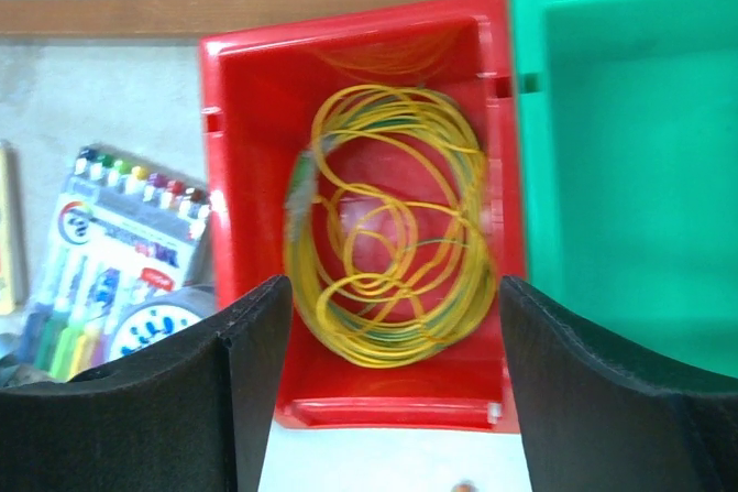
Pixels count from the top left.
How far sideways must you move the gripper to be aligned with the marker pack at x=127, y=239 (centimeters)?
left by 15.4
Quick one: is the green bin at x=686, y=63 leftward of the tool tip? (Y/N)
N
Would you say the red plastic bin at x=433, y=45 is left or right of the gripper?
right
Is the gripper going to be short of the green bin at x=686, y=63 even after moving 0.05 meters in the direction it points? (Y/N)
Y
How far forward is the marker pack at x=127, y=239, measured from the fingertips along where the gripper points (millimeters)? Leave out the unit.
86
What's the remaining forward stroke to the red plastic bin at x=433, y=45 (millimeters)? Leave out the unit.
97
